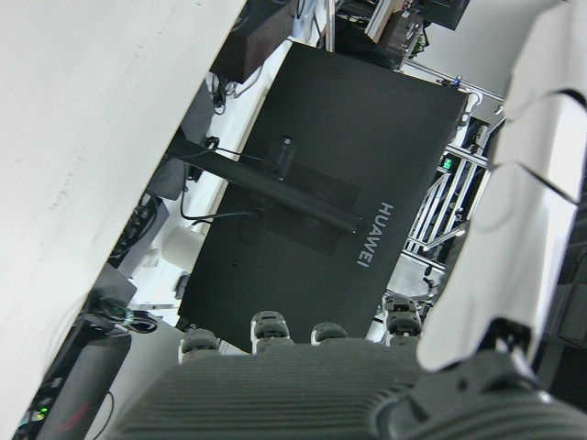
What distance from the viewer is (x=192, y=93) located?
53.3cm

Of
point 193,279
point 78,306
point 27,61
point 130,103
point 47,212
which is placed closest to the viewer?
point 27,61

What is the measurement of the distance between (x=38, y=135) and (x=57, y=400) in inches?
16.94

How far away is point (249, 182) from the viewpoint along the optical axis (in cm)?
62.7

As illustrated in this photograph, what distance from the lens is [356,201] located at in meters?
0.69

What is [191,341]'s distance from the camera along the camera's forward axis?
6.67 inches

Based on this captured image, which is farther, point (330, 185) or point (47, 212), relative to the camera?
point (330, 185)

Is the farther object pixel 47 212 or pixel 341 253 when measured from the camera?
pixel 341 253

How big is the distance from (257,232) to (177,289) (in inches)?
16.18

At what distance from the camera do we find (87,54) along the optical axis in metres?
0.35

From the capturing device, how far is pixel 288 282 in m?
0.70

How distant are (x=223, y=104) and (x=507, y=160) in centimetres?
78.8

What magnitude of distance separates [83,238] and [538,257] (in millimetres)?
456

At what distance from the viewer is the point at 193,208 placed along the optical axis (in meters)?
0.92

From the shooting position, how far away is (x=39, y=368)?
47.1 centimetres

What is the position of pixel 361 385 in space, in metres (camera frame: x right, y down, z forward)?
(0.015, 0.036, 0.094)

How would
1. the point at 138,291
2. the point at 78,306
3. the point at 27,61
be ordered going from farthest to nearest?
1. the point at 138,291
2. the point at 78,306
3. the point at 27,61

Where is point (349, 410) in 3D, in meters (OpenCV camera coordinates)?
(0.011, 0.039, 0.088)

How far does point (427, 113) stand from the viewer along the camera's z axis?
68.1 centimetres

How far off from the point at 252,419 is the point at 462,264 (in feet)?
0.18

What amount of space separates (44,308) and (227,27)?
0.40 m

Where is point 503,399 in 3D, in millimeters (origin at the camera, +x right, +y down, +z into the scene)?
(35, 30, 71)

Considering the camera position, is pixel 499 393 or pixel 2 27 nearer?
pixel 499 393
